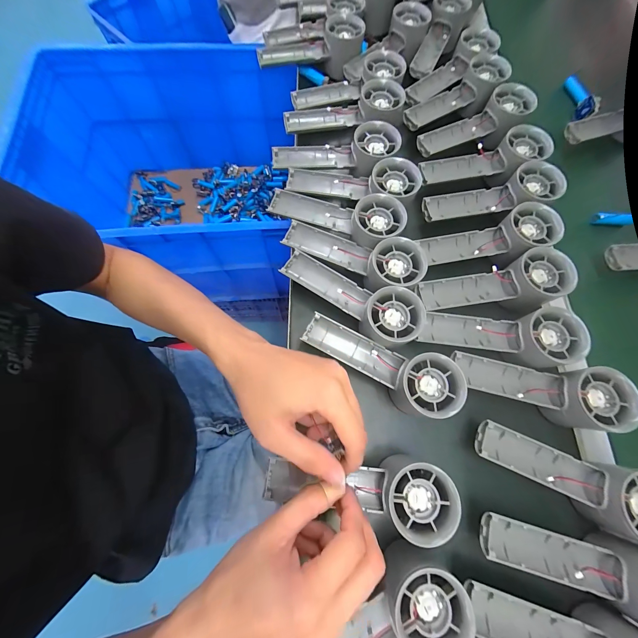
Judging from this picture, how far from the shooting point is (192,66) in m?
0.597

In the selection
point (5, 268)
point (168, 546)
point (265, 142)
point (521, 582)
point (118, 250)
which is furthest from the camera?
point (265, 142)

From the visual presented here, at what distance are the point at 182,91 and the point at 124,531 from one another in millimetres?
866

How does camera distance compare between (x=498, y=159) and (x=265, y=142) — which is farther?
(x=265, y=142)

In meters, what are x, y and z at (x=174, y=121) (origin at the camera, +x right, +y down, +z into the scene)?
(-0.389, -0.531, 0.734)

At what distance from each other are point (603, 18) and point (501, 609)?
1474mm

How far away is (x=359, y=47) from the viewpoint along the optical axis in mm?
404

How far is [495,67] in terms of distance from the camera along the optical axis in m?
0.385

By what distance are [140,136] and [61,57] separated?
0.605 ft

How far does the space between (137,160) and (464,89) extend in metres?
0.879

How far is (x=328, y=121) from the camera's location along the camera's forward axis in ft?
1.245

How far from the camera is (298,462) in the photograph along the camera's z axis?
0.636ft

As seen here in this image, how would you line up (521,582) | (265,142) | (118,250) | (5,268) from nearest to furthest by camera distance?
(5,268), (521,582), (118,250), (265,142)

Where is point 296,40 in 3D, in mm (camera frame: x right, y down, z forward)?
(-34, -412, 405)

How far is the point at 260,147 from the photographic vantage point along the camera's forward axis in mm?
809

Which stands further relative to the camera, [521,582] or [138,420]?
[138,420]

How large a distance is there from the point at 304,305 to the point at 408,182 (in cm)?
19.1

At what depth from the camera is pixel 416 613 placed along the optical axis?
206 millimetres

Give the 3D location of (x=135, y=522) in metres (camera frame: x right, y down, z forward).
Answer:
(-0.209, 0.232, 0.311)

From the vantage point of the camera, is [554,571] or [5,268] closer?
[5,268]

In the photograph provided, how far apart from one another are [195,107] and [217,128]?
69 mm

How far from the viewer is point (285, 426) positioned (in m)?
0.198

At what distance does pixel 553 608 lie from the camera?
0.722ft
